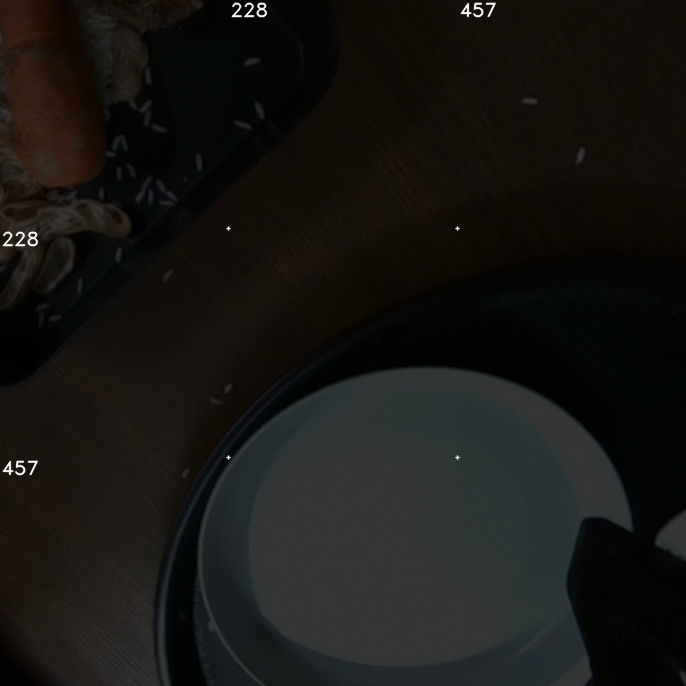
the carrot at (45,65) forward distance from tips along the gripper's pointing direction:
0.162 m
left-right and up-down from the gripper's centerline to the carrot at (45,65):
left 0.072 m, up 0.055 m
